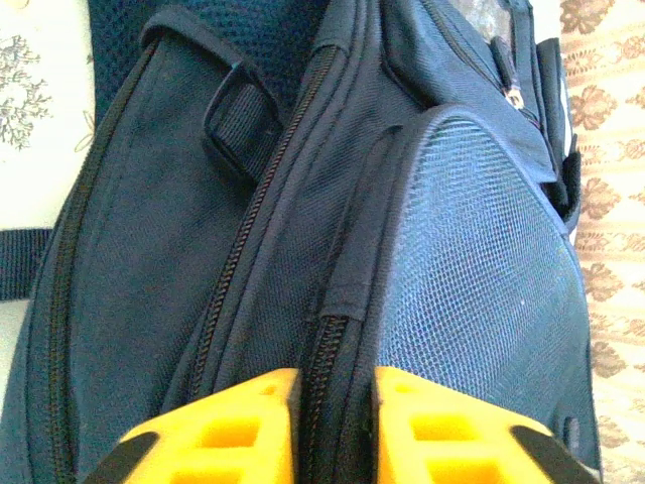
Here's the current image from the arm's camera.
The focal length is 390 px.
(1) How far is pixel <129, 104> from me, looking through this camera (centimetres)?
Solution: 13.1 cm
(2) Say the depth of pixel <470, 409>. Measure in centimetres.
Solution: 6.9 cm
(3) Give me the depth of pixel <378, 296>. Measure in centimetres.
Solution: 9.3 cm
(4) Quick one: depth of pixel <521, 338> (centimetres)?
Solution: 16.3 cm
